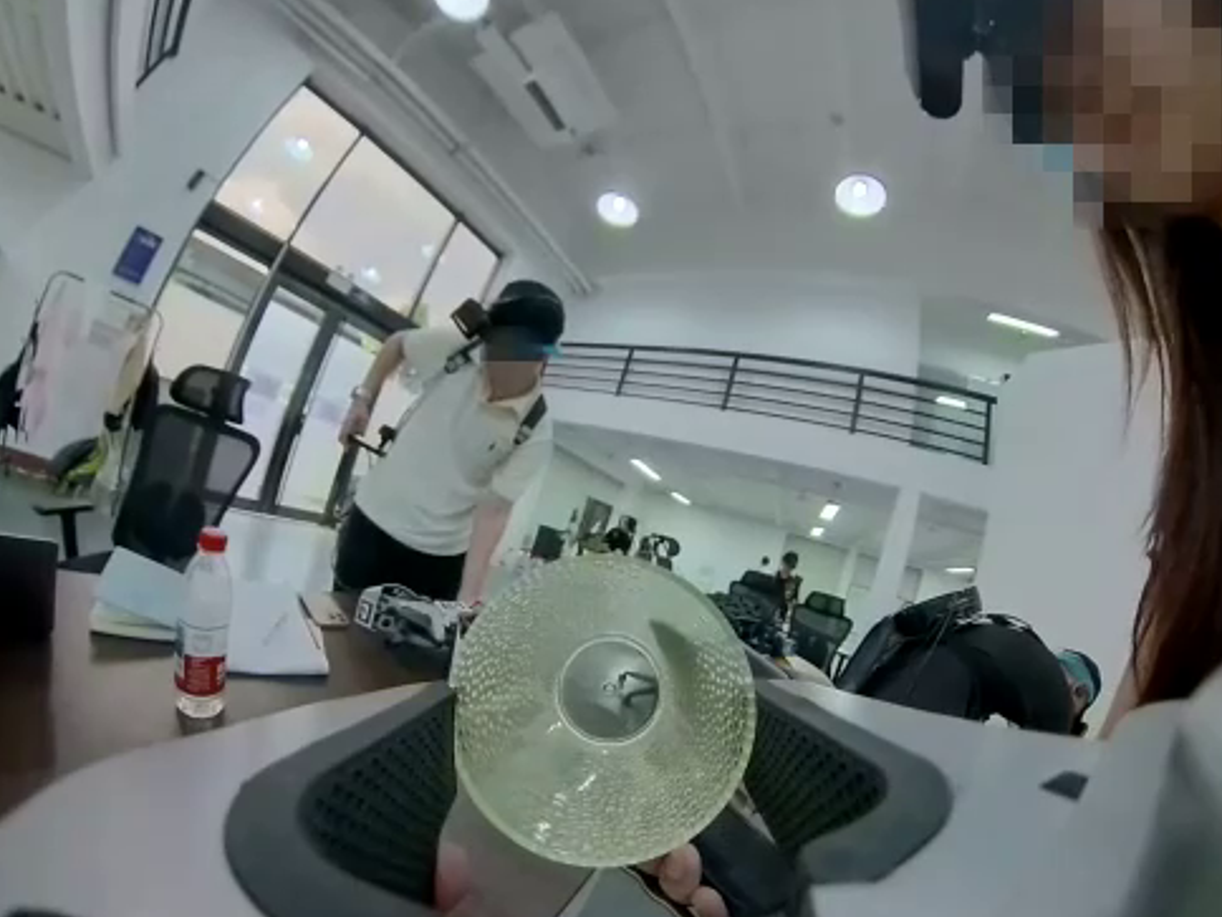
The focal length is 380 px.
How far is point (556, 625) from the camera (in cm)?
8.9
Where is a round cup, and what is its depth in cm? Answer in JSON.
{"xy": [602, 711], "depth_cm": 8.4}
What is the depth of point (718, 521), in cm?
561.8
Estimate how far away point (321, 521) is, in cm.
375.6
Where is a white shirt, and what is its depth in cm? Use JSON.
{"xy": [458, 453], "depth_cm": 92.9}
